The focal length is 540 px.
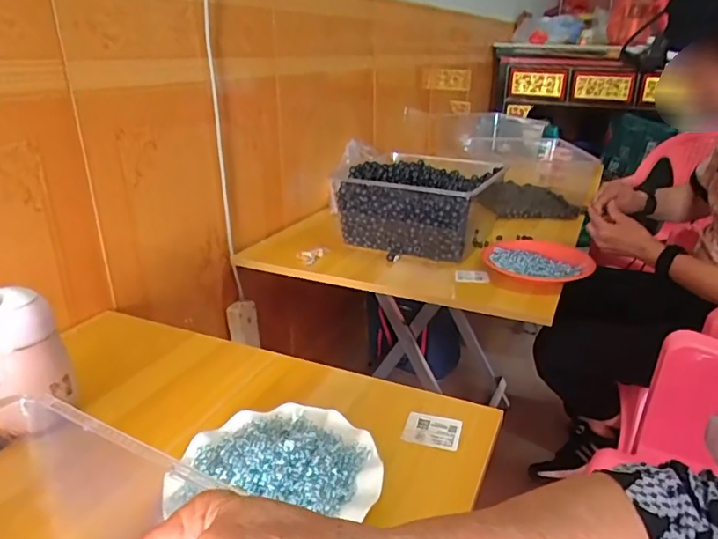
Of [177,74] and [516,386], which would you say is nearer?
[177,74]

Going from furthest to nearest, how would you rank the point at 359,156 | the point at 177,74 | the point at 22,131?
the point at 359,156
the point at 177,74
the point at 22,131

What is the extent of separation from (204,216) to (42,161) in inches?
12.36

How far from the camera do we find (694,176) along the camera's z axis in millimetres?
1107

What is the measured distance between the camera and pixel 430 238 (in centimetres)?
100.4

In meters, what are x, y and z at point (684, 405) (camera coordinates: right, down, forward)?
(0.466, 0.195, 0.739)

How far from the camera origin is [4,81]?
2.113ft

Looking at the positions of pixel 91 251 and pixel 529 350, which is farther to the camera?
pixel 529 350

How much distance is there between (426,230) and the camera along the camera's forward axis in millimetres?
1001

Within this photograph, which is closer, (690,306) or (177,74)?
(177,74)

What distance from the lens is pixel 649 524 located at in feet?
0.827

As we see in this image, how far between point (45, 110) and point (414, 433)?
23.23 inches

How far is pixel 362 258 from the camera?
40.35 inches

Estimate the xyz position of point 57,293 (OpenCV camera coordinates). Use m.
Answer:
(-0.397, 0.032, 0.746)

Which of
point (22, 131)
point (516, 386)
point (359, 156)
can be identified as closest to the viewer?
point (22, 131)

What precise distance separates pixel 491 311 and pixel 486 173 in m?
0.434

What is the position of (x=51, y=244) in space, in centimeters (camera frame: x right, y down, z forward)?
(-39.7, -3.3, 73.2)

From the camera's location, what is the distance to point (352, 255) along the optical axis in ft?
3.406

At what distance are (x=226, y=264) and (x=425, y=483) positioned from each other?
2.115 feet

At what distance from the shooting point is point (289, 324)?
149.4cm

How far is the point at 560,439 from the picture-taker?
49.31 inches

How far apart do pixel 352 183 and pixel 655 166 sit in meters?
1.246

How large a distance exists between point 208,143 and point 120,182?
0.196 meters
